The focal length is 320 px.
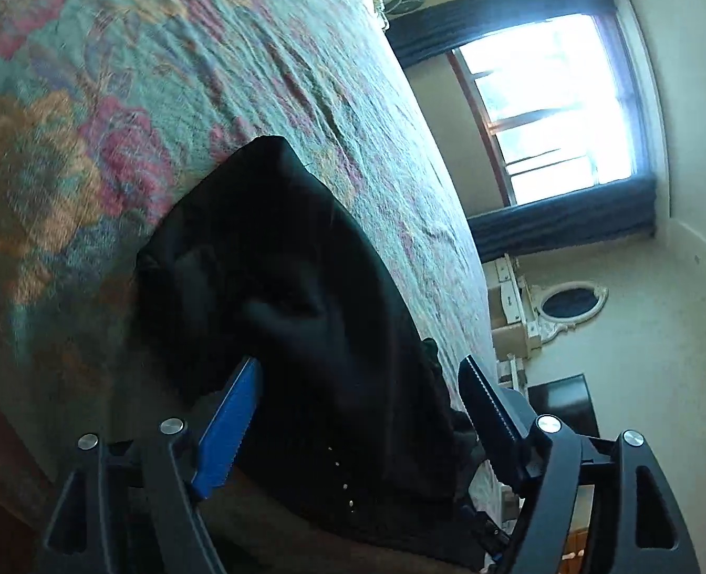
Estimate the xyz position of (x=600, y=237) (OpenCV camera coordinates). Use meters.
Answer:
(2.910, -0.555, 2.955)

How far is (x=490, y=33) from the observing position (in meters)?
2.047

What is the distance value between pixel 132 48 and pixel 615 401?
3.067m

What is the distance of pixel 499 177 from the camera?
10.176ft

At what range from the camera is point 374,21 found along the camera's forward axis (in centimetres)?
106.7

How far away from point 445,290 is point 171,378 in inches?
26.02

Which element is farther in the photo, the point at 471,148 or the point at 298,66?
the point at 471,148

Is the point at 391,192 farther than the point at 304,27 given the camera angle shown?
Yes

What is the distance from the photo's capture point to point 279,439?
0.161 meters

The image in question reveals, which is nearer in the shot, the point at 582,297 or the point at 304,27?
the point at 304,27

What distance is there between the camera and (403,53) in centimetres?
236.6

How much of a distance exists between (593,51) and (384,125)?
344.5 centimetres

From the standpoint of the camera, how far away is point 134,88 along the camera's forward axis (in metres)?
0.113

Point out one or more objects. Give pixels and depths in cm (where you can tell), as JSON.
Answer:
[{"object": "floral bedspread", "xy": [97, 83]}, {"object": "dark screen", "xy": [564, 409], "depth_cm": 190.3}, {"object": "oval mirror", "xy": [564, 304]}]

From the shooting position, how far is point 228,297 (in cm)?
15.1

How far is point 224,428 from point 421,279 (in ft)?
1.541

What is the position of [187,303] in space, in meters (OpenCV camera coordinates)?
(-0.069, 0.007, 0.123)

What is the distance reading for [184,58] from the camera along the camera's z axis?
0.147 metres
